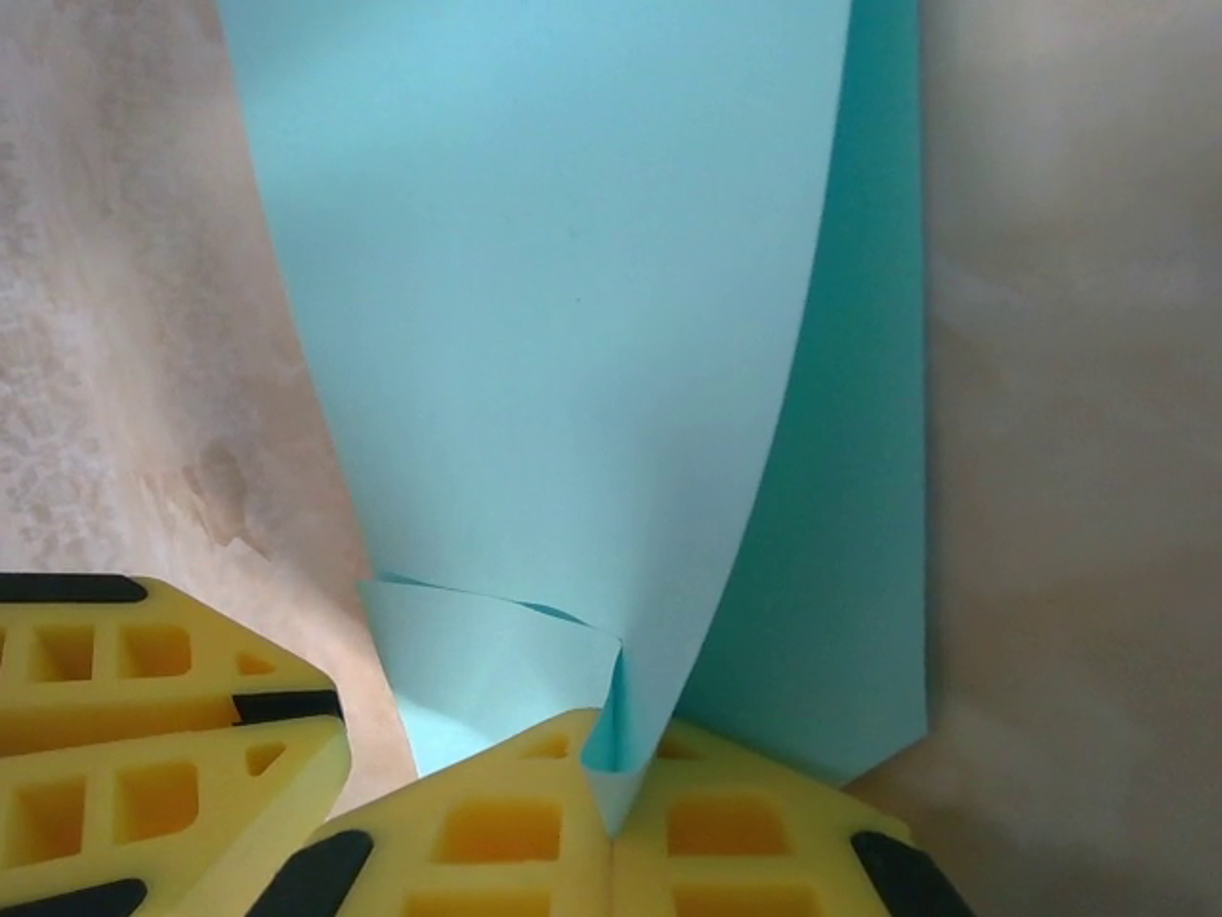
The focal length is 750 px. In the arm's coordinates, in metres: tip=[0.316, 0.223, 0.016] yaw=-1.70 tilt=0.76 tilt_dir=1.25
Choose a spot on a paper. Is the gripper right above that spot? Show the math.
Paper: pixel (545, 209)
Spot straight below the gripper: (646, 728)
Offset right in the picture ≈ -0.015 m
Offset up in the picture ≈ 0.064 m
Picture right, in the arm's axes = (cos(yaw), sin(yaw)) = (cos(-1.70), sin(-1.70)) = (-0.129, -0.992)
Picture up, in the arm's axes = (-sin(yaw), cos(yaw)) = (0.992, -0.129)
Move = offset right × picture right + offset up × picture up = -0.015 × (-0.129, -0.992) + 0.064 × (0.992, -0.129) = (0.065, 0.007) m
New position = tip + move = (0.316, 0.223) + (0.065, 0.007) = (0.381, 0.230) m
Distance to move = √(0.065² + 0.007²) = 0.065 m
Lined up (within 0.02 m)? 0.065 ≥ 0.02, so no
